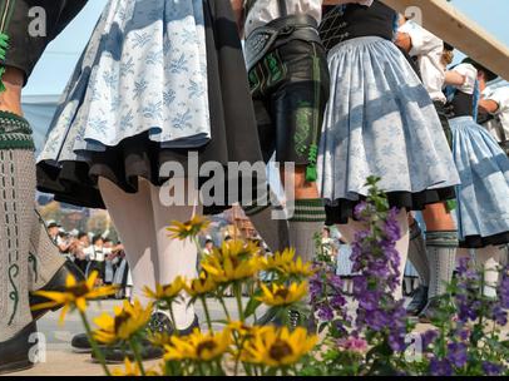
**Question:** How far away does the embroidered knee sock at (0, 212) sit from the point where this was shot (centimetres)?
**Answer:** 156.5 cm

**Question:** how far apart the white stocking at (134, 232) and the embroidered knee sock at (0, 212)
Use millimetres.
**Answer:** 396 mm

